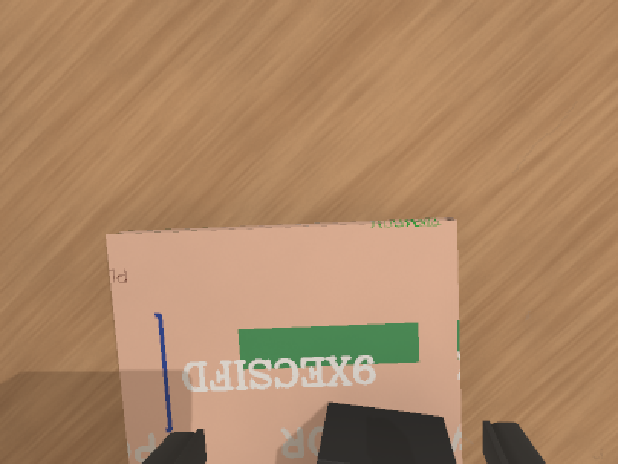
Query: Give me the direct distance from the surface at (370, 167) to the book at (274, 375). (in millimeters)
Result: The book at (274, 375) lies at a distance from the surface at (370, 167) of about 85 mm.
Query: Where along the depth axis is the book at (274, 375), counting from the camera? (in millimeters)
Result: The depth at the book at (274, 375) is 183 mm.
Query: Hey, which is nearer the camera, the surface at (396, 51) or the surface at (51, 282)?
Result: The surface at (396, 51) and the surface at (51, 282) differ in depth, and the closer of them is the surface at (396, 51).
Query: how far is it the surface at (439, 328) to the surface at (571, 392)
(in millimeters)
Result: The Euclidean distance from the surface at (439, 328) to the surface at (571, 392) measures 63 mm.
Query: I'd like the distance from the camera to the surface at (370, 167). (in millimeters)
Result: From the lens, the surface at (370, 167) is about 180 mm away.
